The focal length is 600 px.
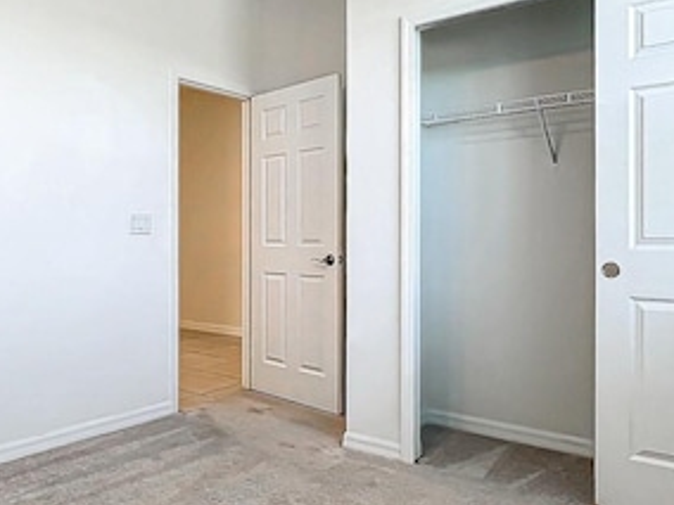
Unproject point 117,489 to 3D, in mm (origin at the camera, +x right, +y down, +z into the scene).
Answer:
(-945, 1019, 2430)

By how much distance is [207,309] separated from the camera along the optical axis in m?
6.96

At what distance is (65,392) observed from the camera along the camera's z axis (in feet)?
9.47

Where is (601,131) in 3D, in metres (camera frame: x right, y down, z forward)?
(0.99, -0.49, 2.74)

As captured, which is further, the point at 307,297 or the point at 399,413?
the point at 307,297

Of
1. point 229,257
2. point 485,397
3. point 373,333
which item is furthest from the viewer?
point 229,257

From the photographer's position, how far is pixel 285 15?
13.7 feet

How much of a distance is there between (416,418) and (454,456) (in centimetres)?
35

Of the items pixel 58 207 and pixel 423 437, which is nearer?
pixel 58 207

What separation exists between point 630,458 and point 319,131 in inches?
90.8

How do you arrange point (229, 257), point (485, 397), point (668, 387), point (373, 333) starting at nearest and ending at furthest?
point (668, 387)
point (373, 333)
point (485, 397)
point (229, 257)

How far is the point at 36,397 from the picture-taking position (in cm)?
274

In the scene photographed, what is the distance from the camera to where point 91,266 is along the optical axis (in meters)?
3.03

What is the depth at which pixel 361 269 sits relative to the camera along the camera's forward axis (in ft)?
10.4

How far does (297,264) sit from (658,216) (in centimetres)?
200

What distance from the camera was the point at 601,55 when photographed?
2741 millimetres

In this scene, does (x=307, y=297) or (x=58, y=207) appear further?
(x=307, y=297)

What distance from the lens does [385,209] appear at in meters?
3.09

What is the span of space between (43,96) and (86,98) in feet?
0.88

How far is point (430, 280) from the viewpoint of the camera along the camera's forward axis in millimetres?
3871

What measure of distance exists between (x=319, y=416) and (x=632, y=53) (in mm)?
2425

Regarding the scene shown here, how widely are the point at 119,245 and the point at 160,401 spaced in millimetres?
981

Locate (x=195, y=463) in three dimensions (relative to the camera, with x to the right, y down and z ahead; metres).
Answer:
(-0.69, 1.01, 2.80)
